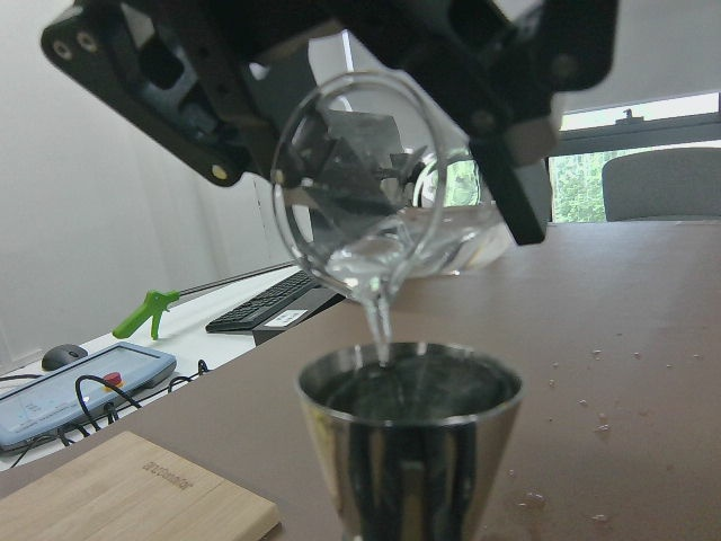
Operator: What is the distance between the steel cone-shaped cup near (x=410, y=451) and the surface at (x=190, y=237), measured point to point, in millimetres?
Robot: around 2577 mm
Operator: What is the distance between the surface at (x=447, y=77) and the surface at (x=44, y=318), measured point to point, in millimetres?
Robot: around 2617 mm
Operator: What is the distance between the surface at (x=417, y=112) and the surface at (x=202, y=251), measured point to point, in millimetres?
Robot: around 2572 mm
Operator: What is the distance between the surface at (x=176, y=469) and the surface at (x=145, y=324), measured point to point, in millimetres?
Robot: around 897 mm
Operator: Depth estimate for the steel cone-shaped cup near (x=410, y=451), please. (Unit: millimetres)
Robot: around 96 mm
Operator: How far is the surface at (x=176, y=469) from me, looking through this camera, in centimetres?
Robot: around 46.8 cm
